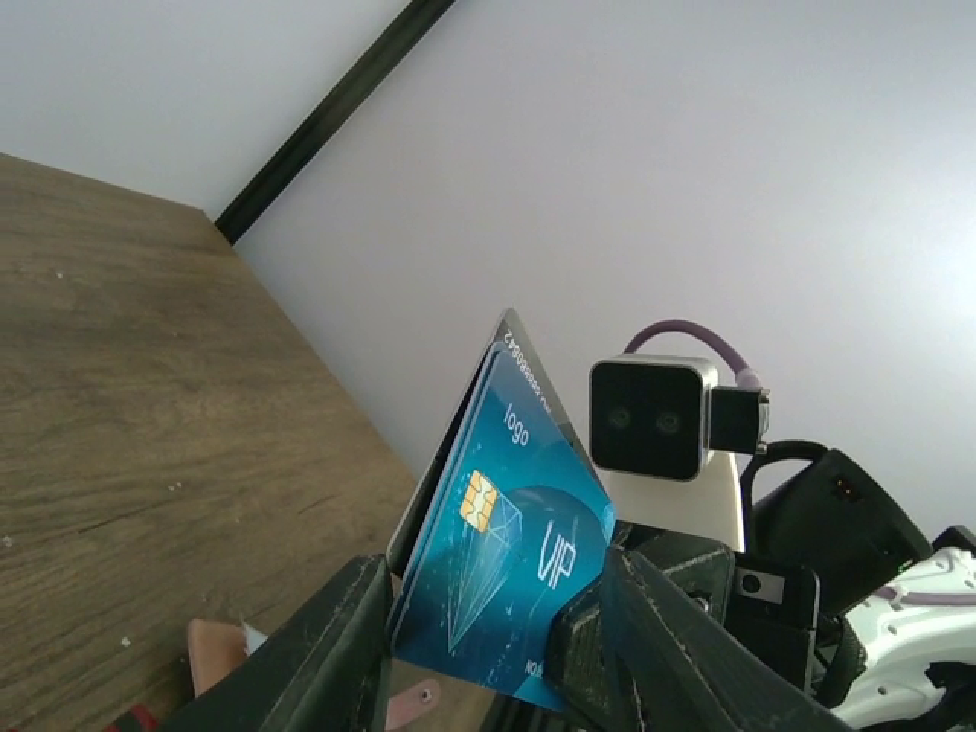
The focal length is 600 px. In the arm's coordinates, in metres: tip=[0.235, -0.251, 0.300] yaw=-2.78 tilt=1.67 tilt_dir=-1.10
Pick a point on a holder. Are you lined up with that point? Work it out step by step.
Holder: at (215, 650)
Going straight down, the gripper lands at: (436, 639)
Gap right in the picture ≈ 0.028 m (as if seen from straight overhead; perspective puts the point's pixel left of the landing spot)
Gap up in the picture ≈ 0.210 m
Picture right, in the arm's axes = (cos(yaw), sin(yaw)) = (cos(-2.78), sin(-2.78)) = (-0.935, -0.354)
Picture up, in the arm's axes = (-sin(yaw), cos(yaw)) = (0.354, -0.935)
Move = gap right * picture right + gap up * picture up = 0.028 * (-0.935, -0.354) + 0.210 * (0.354, -0.935) = (0.048, -0.206) m
Target = tip + move = (0.235, -0.251) + (0.048, -0.206) = (0.283, -0.457) m
Distance to move = sqrt(0.048^2 + (-0.206)^2) = 0.212 m
Lined up (within 0.02 m)? 0.212 >= 0.02, so no
